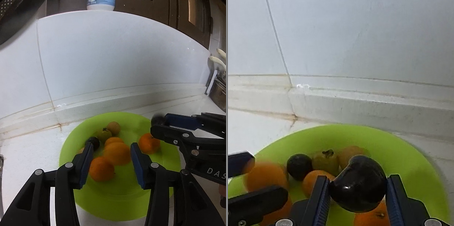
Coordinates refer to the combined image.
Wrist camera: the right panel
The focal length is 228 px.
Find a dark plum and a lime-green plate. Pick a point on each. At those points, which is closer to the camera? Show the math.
Dark plum: at (359, 188), depth ≈ 10.9 cm
Lime-green plate: at (432, 199), depth ≈ 17.4 cm
Depths: 10.9 < 17.4
Closer to the camera: dark plum
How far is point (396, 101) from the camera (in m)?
0.245
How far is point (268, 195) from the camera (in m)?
0.123
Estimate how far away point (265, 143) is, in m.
0.286
